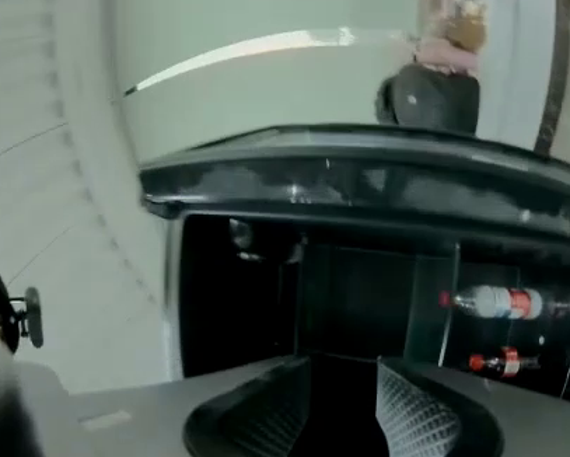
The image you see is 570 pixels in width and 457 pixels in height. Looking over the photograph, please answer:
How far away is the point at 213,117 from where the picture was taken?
48.28 inches

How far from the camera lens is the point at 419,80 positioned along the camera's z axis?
614 mm

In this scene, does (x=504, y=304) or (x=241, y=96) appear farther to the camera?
(x=241, y=96)

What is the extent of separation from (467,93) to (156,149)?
72.94 inches

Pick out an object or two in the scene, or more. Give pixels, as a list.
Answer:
- fridge (422,182)

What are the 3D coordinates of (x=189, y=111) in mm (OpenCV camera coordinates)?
(-610, -718, 1259)

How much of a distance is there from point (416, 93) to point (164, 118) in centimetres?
148.4

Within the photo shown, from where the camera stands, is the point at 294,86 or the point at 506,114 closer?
the point at 506,114

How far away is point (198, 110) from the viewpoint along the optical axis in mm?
1238

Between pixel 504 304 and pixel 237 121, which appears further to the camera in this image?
pixel 237 121

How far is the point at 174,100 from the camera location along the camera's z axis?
1.254 m

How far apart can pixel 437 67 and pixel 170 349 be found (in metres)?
1.133

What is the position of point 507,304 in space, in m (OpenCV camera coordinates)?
(0.413, 0.138, 0.243)

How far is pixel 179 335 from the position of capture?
272 mm

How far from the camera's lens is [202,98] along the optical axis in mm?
1191

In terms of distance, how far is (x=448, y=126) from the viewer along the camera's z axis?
0.593 m

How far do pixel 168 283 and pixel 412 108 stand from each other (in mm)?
931

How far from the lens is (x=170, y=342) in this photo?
0.278 meters
